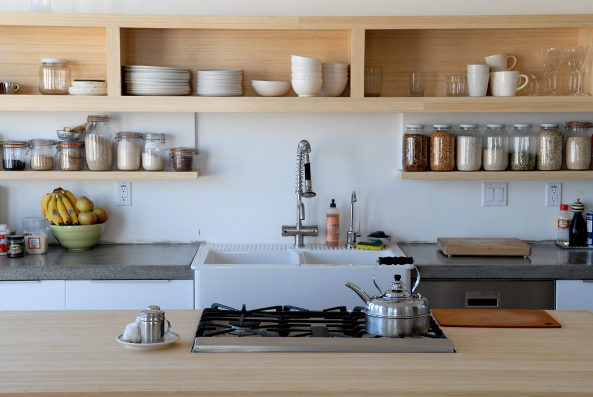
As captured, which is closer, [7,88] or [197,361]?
[197,361]

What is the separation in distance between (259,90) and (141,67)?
0.58m

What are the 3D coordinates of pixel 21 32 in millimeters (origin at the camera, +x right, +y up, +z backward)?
(-1418, 858, -3018)

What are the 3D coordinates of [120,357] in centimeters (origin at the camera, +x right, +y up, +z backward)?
(-45, -41, -151)

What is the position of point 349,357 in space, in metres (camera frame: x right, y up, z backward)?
(0.14, -0.42, -1.53)

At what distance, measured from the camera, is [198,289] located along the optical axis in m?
2.66

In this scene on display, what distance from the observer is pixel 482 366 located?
1464mm

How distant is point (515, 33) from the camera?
10.1ft

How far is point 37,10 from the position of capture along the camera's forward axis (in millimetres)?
2871

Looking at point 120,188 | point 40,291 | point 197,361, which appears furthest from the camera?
point 120,188

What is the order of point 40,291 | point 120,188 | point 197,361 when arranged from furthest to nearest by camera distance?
point 120,188
point 40,291
point 197,361

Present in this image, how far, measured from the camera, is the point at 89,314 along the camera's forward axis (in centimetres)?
189

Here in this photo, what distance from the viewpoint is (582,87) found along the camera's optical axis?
2979 mm

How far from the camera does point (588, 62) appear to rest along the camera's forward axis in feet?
9.66

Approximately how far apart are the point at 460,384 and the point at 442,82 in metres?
2.08

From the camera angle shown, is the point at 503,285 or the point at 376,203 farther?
the point at 376,203

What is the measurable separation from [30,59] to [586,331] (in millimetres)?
2830

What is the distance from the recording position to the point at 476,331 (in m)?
1.74

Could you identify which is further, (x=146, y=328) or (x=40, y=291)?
(x=40, y=291)

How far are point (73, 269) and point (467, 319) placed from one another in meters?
1.75

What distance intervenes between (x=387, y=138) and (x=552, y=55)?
914 millimetres

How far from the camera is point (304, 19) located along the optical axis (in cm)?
280

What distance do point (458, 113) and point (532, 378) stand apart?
6.54 feet
